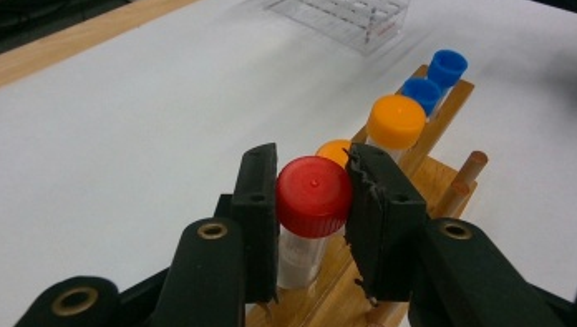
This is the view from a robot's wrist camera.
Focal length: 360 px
The distance between the lens and the red-capped tube at <312, 201> is 82 mm.
When the surface at <281, 118> and the wooden rack at <433, 166> are compared by camera distance, the farther is the surface at <281, 118>.
Between the surface at <534, 19> and the surface at <392, 63>, the nearer to the camera turns out to be the surface at <392, 63>.
Looking at the surface at <83, 52> and the surface at <269, 153>, what sits nearer the lens is the surface at <269, 153>.
